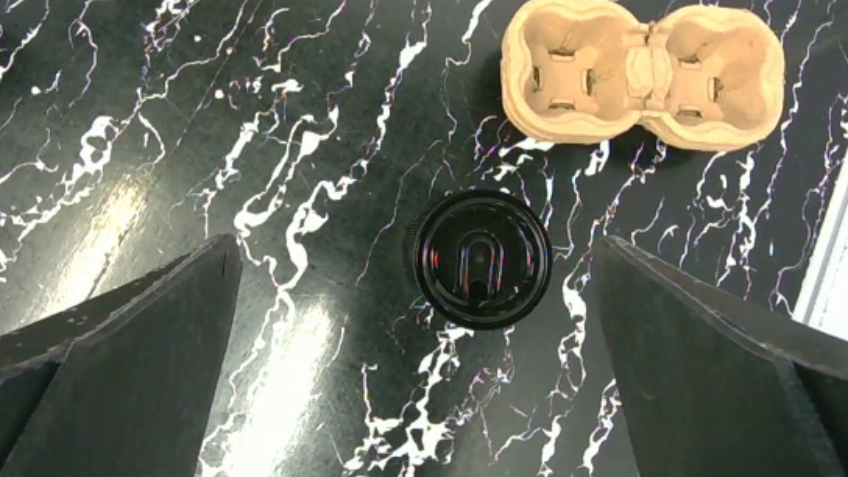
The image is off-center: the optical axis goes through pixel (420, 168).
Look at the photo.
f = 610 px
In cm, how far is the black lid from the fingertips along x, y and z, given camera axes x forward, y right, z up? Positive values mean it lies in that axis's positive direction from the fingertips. (25.6, 4.0, -3.8)
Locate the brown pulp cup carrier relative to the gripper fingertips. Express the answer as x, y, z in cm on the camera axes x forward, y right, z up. (35.0, 22.9, 9.6)
